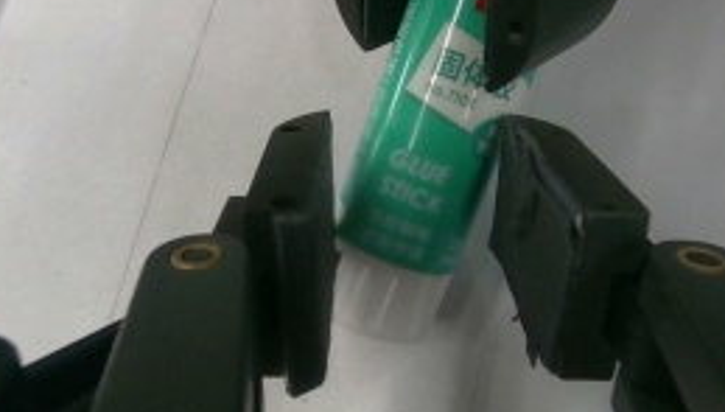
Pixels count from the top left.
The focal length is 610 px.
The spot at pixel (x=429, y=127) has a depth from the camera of 9.9 centimetres.
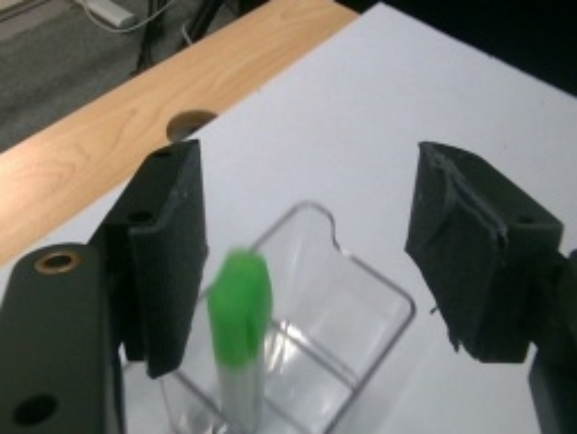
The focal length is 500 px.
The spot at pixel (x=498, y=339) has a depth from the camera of 9.2 centimetres.
